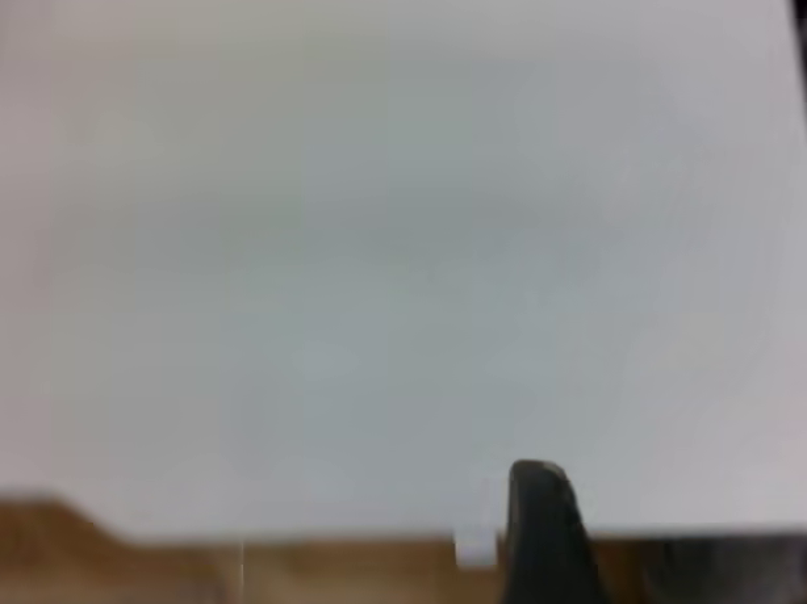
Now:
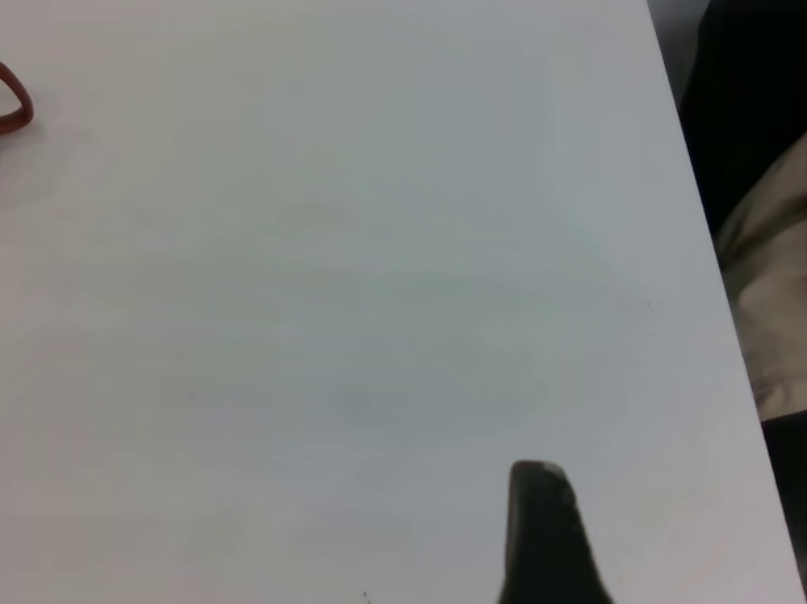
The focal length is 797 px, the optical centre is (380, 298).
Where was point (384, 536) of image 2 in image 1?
[426, 406]
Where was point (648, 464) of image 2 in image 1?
[711, 324]
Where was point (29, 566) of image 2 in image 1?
[66, 442]
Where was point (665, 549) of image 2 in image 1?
[723, 414]
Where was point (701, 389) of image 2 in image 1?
[775, 239]
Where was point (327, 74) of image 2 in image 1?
out of view
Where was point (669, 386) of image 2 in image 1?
[740, 237]
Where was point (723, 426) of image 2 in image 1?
[796, 280]
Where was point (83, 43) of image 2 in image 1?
out of view
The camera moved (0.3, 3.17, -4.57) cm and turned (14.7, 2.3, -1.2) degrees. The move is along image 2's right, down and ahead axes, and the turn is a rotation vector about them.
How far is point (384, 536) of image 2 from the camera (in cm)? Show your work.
Same point in image 1: (426, 406)
Lens distortion: small
Without the rotation = (426, 406) rotated by (-14.7, -2.3, 1.2) degrees = (391, 627)
Shift in y = 627 - 536 = 91 px
Pixels from centre = 627 - 298 = 329 px
Depth = (focal length · move down - pixels from centre · move ahead) / shift = (797 · 3.17 - 329 · (-4.57)) / 91 = (2526.49 - (-1503.53)) / 91 = 4030.02 / 91 = 44.3 cm
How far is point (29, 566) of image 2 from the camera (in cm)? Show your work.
Same point in image 1: (66, 442)
Lens distortion: small
Without the rotation = (66, 442) rotated by (-14.7, -2.3, 1.2) degrees = (-6, 666)
Shift in y = 666 - 566 = 100 px
Pixels from centre = 666 - 298 = 368 px
Depth = (focal length · move down - pixels from centre · move ahead) / shift = (797 · 3.17 - 368 · (-4.57)) / 100 = (2526.49 - (-1681.76)) / 100 = 4208.25 / 100 = 42.1 cm
